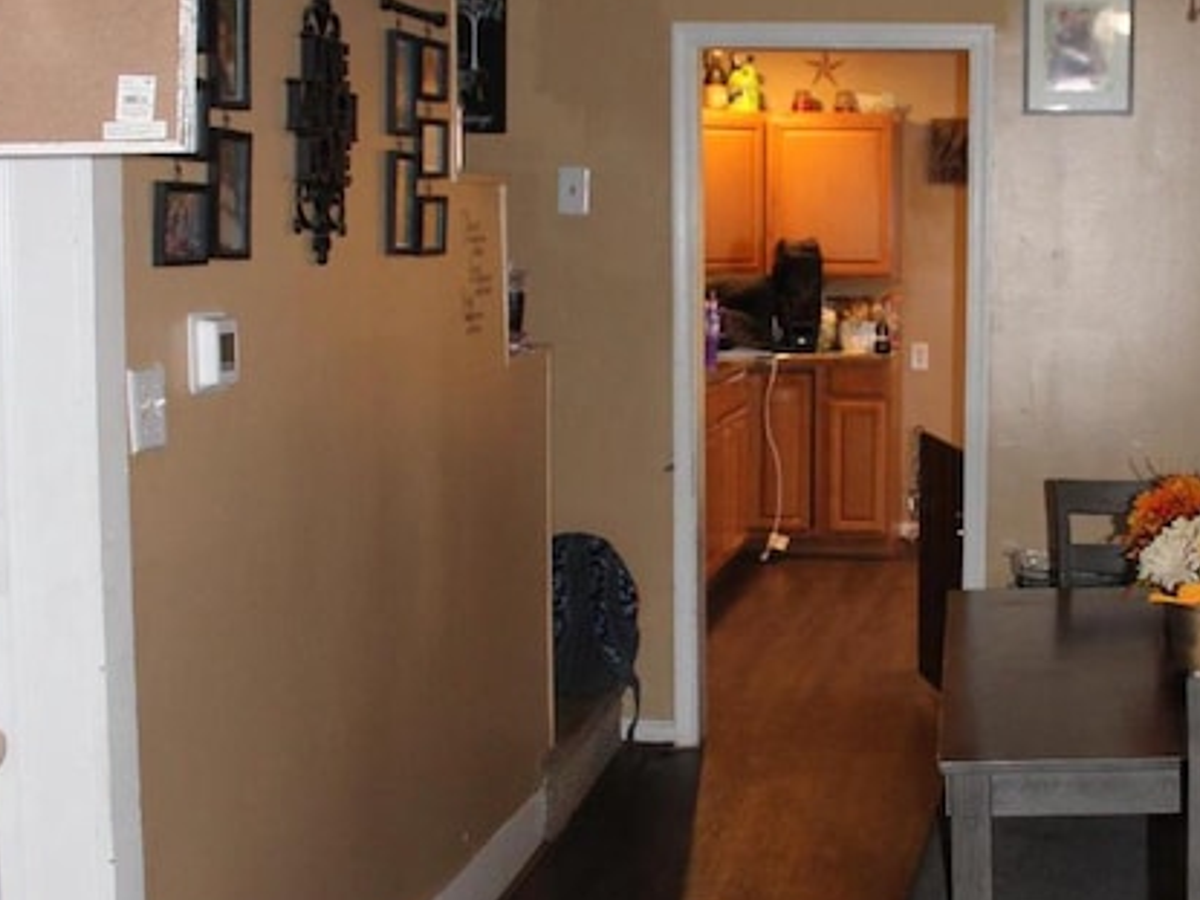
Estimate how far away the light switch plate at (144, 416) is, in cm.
307.8
